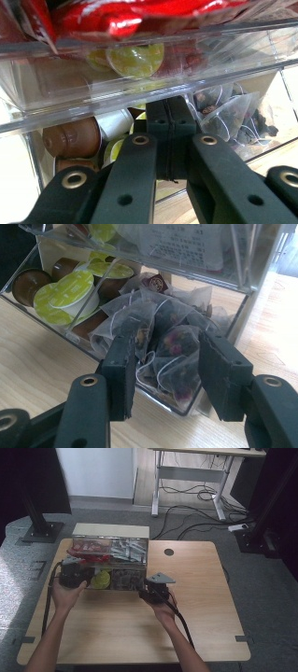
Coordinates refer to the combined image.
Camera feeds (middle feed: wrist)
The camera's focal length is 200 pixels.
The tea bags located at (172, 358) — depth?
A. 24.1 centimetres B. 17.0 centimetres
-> B. 17.0 centimetres
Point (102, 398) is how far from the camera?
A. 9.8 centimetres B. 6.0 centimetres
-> B. 6.0 centimetres
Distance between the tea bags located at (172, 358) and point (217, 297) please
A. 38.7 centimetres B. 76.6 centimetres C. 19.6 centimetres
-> C. 19.6 centimetres
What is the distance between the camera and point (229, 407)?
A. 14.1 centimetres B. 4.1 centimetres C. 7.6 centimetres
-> C. 7.6 centimetres
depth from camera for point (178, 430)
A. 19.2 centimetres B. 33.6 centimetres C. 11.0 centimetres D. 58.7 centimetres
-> A. 19.2 centimetres
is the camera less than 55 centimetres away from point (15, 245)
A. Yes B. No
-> B. No
